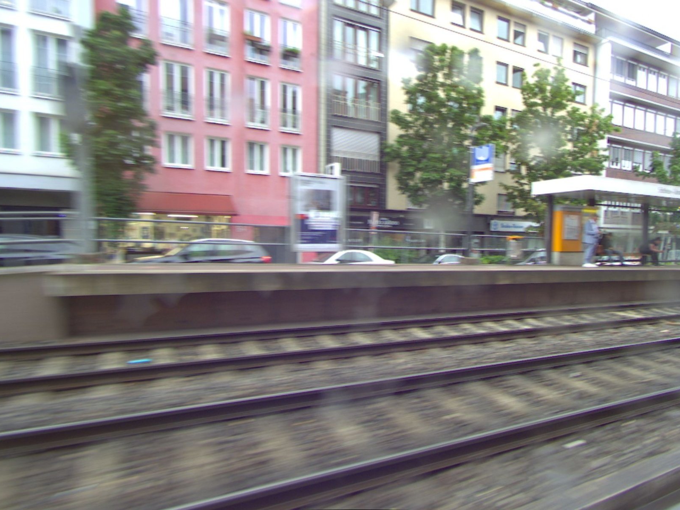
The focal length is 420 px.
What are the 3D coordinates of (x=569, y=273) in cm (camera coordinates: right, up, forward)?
(651, -51, 1156)

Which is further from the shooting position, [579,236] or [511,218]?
[511,218]

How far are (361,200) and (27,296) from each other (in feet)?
59.1

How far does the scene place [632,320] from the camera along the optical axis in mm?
9108

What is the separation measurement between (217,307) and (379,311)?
11.9 feet

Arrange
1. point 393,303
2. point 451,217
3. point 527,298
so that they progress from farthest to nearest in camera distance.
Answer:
point 451,217 → point 527,298 → point 393,303

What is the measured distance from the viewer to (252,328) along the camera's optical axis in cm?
813

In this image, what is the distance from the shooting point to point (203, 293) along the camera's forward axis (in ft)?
25.9

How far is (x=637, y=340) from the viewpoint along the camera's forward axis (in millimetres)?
6757

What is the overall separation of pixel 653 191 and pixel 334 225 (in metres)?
11.8

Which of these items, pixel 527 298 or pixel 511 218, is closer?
pixel 527 298

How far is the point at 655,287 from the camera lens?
14793 millimetres

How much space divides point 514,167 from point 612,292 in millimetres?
12721

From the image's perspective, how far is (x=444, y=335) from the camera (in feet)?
25.9

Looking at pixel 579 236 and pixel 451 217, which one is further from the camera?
pixel 451 217

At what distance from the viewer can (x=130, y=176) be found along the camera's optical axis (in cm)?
1473

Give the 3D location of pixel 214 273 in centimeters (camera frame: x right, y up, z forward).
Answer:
(-220, -32, 749)

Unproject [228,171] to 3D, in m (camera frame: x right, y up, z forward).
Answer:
(-5.12, 3.69, 19.70)

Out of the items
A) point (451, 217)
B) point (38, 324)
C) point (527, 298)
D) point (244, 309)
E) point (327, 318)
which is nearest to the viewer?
point (38, 324)

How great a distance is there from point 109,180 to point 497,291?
1275cm

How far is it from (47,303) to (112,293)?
40.6 inches

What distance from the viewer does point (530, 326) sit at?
780 cm

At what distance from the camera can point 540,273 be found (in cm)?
1098
